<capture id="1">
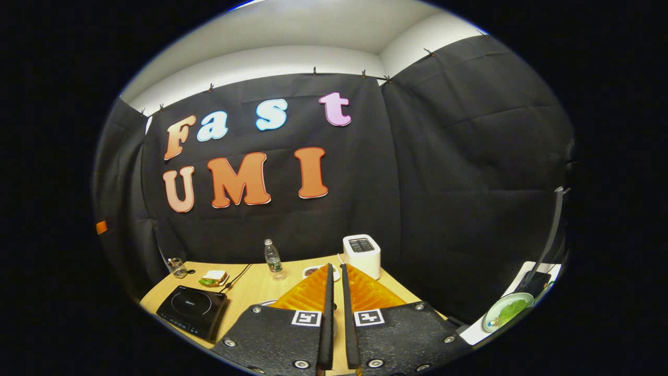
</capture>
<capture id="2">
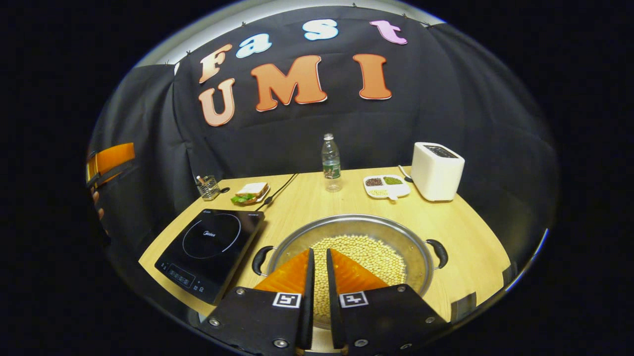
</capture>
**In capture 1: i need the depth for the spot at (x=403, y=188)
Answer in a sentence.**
The camera is 89.6 centimeters from the spot at (x=403, y=188).

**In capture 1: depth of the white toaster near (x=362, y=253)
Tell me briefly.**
About 50.5 centimeters.

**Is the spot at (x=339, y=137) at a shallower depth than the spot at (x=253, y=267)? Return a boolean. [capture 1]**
False

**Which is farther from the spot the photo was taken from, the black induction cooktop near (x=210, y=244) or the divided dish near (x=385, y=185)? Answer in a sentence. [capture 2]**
The more distant is the divided dish.

